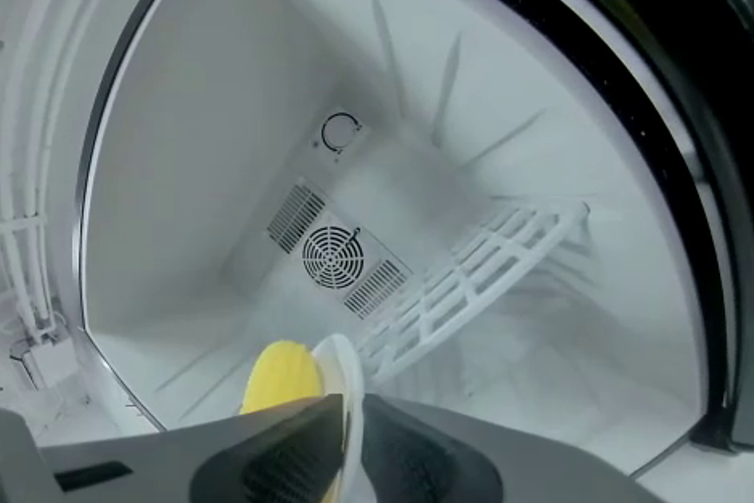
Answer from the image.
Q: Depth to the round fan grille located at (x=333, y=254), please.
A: 30.6cm
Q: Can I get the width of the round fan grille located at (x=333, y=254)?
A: 8.0cm
